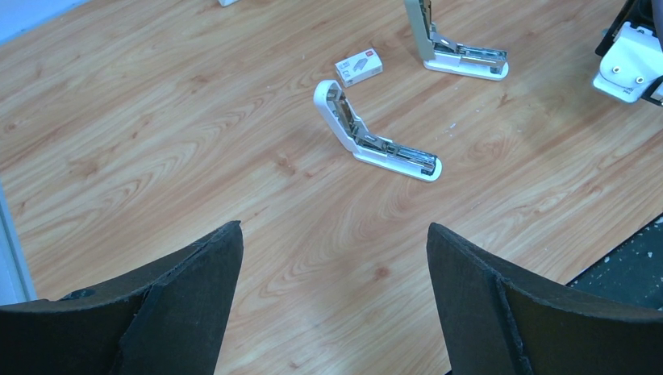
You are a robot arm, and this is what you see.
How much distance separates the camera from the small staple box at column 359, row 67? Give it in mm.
444 millimeters
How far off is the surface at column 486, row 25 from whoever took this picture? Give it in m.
0.468 meters
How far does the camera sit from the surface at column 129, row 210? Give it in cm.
42.7 centimeters
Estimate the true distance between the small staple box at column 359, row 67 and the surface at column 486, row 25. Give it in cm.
19.0 centimeters
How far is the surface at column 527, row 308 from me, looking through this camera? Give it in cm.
7.2 centimeters
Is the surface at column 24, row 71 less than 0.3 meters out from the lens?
No
